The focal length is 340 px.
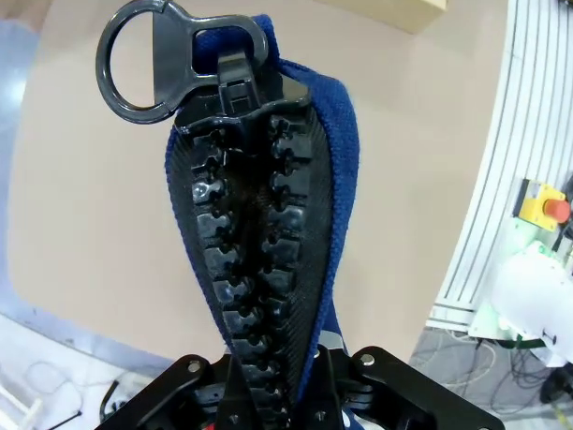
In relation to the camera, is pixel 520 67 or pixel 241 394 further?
pixel 520 67

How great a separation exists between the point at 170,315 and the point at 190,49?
1.233 ft

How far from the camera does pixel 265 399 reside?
81 mm

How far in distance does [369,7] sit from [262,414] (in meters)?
0.374

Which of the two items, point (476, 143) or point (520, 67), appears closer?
point (476, 143)

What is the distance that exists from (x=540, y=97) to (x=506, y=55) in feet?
0.352

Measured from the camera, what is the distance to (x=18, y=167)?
13.90 inches

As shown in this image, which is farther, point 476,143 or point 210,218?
point 476,143

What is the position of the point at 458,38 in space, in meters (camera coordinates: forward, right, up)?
(0.344, 0.213, 0.219)

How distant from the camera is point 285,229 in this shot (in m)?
0.079

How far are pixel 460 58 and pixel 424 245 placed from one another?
238 mm

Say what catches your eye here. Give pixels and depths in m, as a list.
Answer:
- pouch [333,157]: 0.084 m

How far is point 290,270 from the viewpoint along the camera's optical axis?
7.8 centimetres

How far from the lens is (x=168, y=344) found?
40.5 cm

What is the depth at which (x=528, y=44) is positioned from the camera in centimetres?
46.2

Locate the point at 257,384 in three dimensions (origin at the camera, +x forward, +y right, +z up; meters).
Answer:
(0.081, -0.008, -0.044)

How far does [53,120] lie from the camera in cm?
34.5

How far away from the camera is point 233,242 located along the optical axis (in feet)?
0.257
